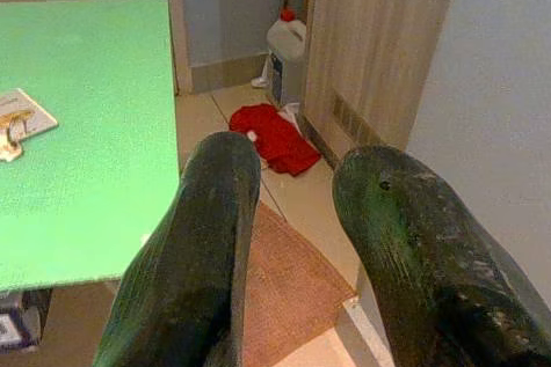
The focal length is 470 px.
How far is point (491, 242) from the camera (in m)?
0.065
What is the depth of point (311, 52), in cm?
103.2
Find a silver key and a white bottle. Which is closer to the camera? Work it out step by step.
Silver key: at (5, 149), depth ≈ 36.8 cm
White bottle: at (285, 36), depth ≈ 115.7 cm
Depths: 36.8 < 115.7
Closer: silver key
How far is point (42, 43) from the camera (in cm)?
52.3
